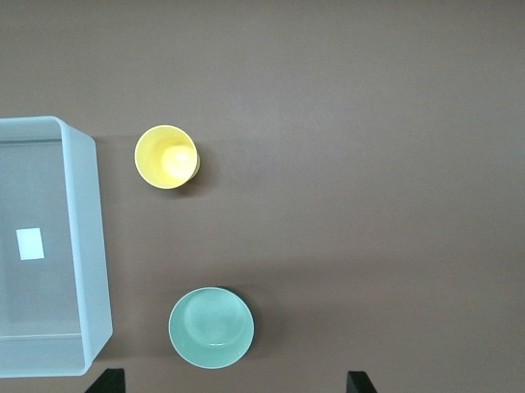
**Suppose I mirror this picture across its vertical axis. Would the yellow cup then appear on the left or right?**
right

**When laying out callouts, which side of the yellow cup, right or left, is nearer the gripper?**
right

